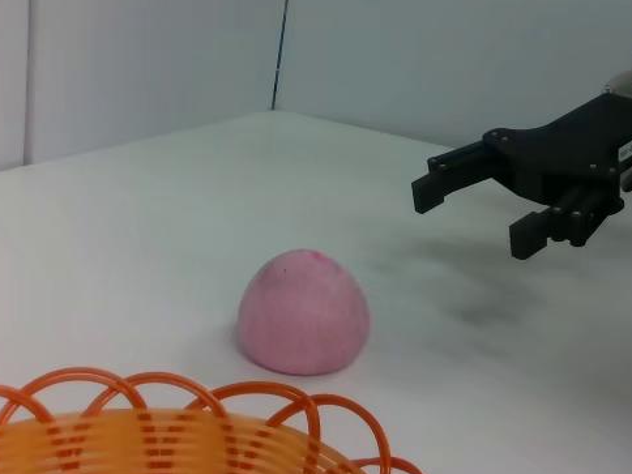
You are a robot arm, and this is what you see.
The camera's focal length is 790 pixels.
Q1. How far does the camera sit from the peach? In mm, please.
A1. 346mm.

Q2. How much jaw opening does the peach require? In mm, please.
A2. I'd estimate 60mm.

